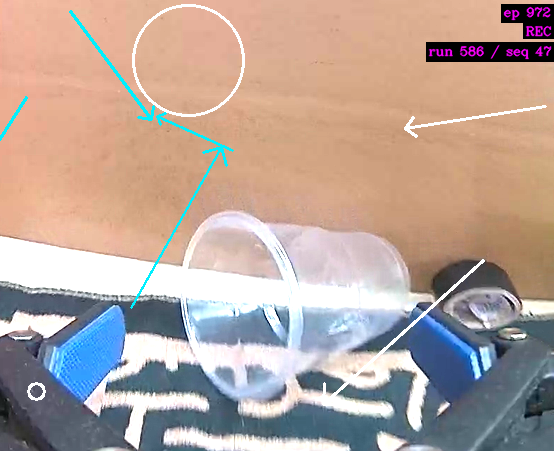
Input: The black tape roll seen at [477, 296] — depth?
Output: 23.4 cm
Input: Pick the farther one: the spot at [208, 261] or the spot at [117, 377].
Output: the spot at [208, 261]
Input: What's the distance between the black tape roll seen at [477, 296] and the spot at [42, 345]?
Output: 19.9 cm
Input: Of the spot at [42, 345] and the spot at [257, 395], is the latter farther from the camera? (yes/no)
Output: yes
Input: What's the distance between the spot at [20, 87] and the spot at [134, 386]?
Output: 14.2 cm
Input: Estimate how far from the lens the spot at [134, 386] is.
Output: 18.8 cm
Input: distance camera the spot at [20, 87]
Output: 21.2 cm
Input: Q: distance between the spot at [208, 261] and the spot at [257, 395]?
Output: 7.0 cm
